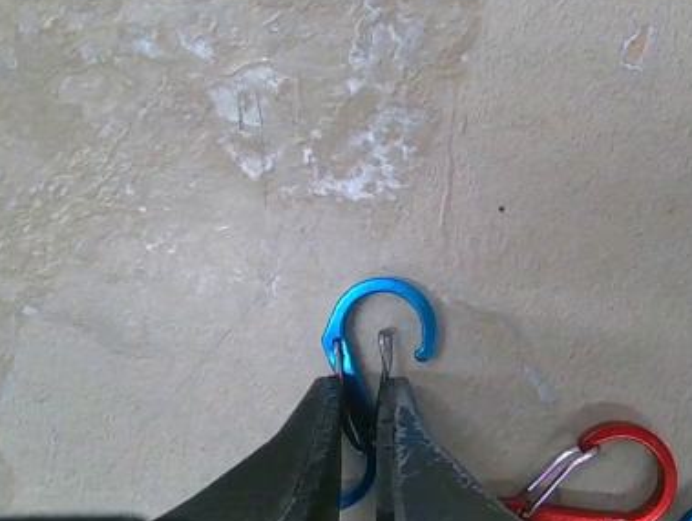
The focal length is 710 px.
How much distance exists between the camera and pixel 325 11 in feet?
0.510

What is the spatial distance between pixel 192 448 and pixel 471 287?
7.1 cm

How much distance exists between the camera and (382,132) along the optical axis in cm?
15.3

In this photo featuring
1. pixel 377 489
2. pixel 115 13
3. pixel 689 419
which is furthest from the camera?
pixel 115 13

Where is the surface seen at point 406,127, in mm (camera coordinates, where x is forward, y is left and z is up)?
(152, -13, 28)

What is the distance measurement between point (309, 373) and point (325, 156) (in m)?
0.047

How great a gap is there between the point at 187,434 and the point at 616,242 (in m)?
0.102

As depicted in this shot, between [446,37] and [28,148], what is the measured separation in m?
0.097

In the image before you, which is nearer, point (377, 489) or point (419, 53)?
point (377, 489)

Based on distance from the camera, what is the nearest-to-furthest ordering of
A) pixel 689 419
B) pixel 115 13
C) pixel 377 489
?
1. pixel 377 489
2. pixel 689 419
3. pixel 115 13

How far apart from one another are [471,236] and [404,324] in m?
0.023

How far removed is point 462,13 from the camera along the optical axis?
15.0 centimetres

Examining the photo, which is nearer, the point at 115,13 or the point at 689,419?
the point at 689,419

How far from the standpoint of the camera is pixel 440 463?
0.311 feet

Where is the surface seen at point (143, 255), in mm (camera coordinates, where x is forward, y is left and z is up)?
(162, 45, 1)

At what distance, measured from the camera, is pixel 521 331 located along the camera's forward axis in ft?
0.482

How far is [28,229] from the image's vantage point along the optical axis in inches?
6.57

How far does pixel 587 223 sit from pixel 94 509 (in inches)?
4.95

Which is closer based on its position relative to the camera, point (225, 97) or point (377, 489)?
point (377, 489)

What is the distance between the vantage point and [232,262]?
0.158 m

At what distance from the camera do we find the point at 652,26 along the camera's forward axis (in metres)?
0.143

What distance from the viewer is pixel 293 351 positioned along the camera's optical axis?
0.156 metres

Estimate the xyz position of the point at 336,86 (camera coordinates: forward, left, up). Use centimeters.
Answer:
(15.5, 0.2, 3.7)
